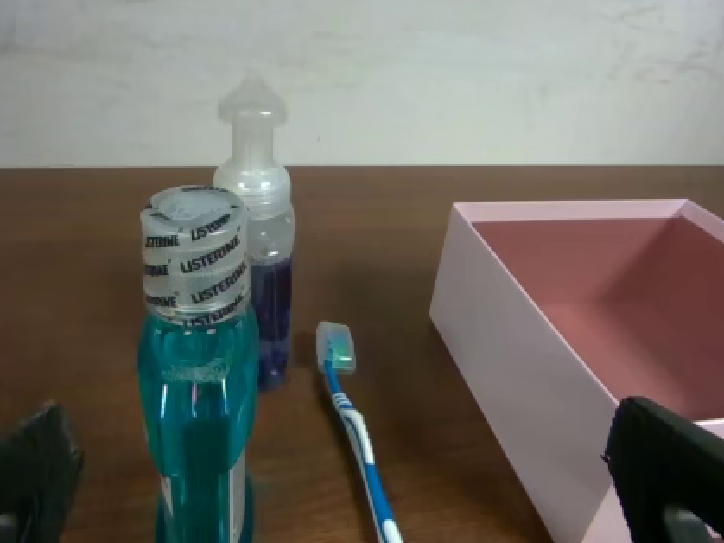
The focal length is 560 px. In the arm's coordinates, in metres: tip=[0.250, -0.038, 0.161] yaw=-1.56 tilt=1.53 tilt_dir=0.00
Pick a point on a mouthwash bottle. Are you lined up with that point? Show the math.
Mouthwash bottle: pixel (199, 341)
Where the gripper would land if lowered straight down: below the image
Error right in the image ≈ -0.040 m
Error up in the image ≈ 0.063 m
Image right, in the arm's axes = (cos(yaw), sin(yaw)) = (cos(-1.56), sin(-1.56)) = (0.011, -1.000)
Image up, in the arm's axes = (-sin(yaw), cos(yaw)) = (1.000, 0.011)
Move = error right × image right + error up × image up = -0.040 × (0.011, -1.000) + 0.063 × (1.000, 0.011) = (0.063, 0.041) m
New position = tip + move = (0.250, -0.038) + (0.063, 0.041) = (0.313, 0.003) m
Length of the move = √(0.063² + 0.041²) = 0.075 m
Lined up (within 0.02 m)? 0.075 ≥ 0.02, so no
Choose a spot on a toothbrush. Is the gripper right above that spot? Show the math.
Toothbrush: pixel (334, 334)
Where the gripper would land if lowered straight down: below the image
Error right in the image ≈ 0.006 m
Error up in the image ≈ 0.223 m
Image right, in the arm's axes = (cos(yaw), sin(yaw)) = (cos(-1.56), sin(-1.56)) = (0.011, -1.000)
Image up, in the arm's axes = (-sin(yaw), cos(yaw)) = (1.000, 0.011)
Move = error right × image right + error up × image up = 0.006 × (0.011, -1.000) + 0.223 × (1.000, 0.011) = (0.223, -0.004) m
New position = tip + move = (0.250, -0.038) + (0.223, -0.004) = (0.473, -0.042) m
Length of the move = √(0.223² + (-0.004)²) = 0.223 m
Lined up (within 0.02 m)? 0.223 ≥ 0.02, so no
